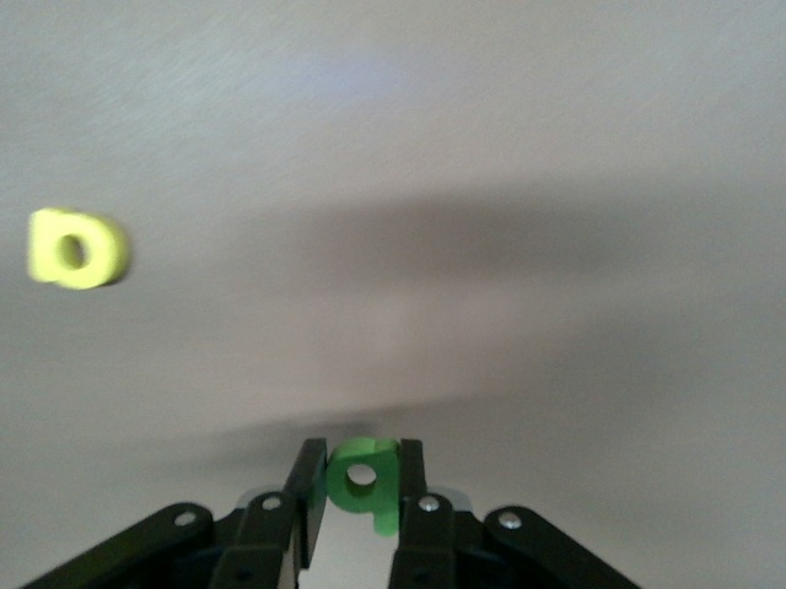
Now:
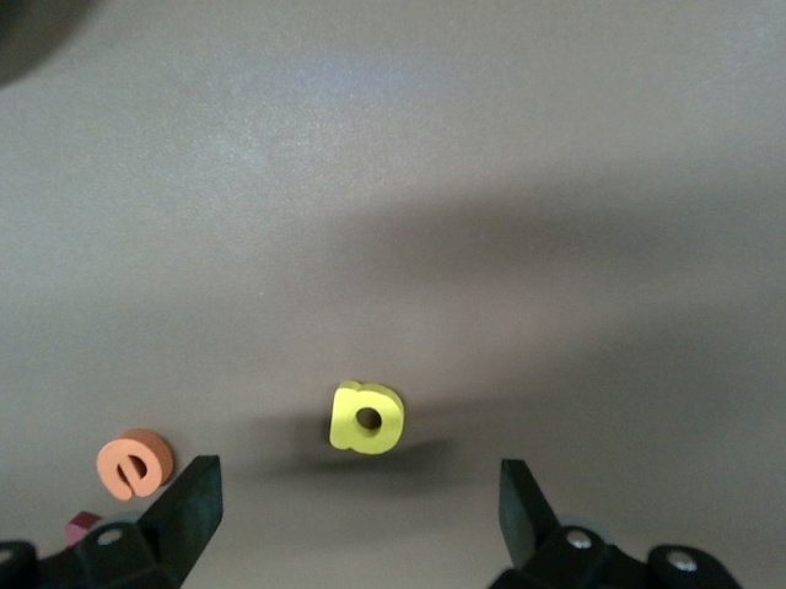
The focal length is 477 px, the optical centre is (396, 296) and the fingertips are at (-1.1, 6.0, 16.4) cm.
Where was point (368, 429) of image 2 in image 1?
[75, 261]
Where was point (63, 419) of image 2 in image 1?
out of view
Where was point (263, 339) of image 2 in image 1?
out of view
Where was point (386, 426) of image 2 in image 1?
[94, 259]
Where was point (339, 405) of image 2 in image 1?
[37, 229]
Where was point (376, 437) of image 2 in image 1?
[82, 270]
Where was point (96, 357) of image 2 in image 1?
out of view
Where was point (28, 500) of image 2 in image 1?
out of view
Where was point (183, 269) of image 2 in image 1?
out of view
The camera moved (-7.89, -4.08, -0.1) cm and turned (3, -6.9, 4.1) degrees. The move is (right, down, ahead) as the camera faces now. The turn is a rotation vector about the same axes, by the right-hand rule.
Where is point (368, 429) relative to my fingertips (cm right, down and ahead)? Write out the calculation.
Same point in image 1: (75, 261)
Lens distortion: small
With the camera's turn undone = (75, 261) rotated by (-3, 6.9, -4.1) degrees = (152, 307)
Disparity in x = 152 - 368 = -216 px
Pixels from centre = 152 - 396 = -244 px
Depth = (focal length × move right - pixels from centre × move ahead) / disparity = (477 × (-7.89) - (-244) × (-0.1)) / (-216) = (-3763.53 - 24.4) / (-216) = -3787.93 / (-216) = 17.5 cm
Right of the camera = (x - centre x) × depth / focal length = (368 - 396) × 17.5 / 477 = -1.0 cm
Down from the camera = (y - centre y) × depth / focal length = (429 - 296) × 17.5 / 477 = 4.9 cm
Offset = (right, down, depth) - fingertips = (-1.0, 4.9, 17.5) - (-1.1, 6.0, 16.4) = (0.1, -1.1, 1.1) cm
Between the fingers? maybe
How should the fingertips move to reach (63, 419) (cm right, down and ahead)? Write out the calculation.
Same point in image 1: out of view, so can't triangulate
Estimated depth ≈ 18.1 cm
Right of the camera ≈ -12.8 cm
Down from the camera ≈ 4.7 cm
Offset = (right, down, depth) - fingertips = (-12.8, 4.7, 18.1) - (-1.1, 6.0, 16.4) = (-11.7, -1.3, 1.7) cm
Between the fingers? no
